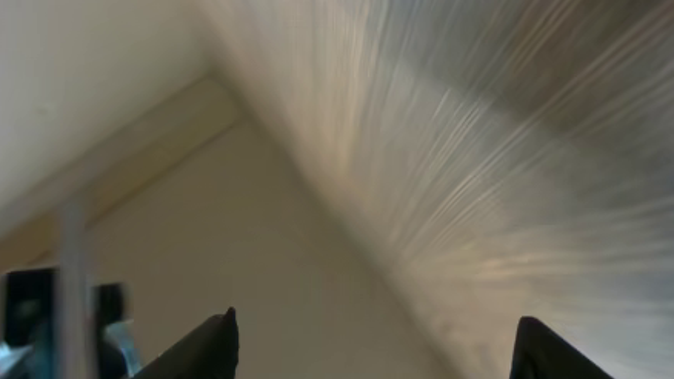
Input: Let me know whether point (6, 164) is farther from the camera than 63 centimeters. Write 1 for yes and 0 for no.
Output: 1
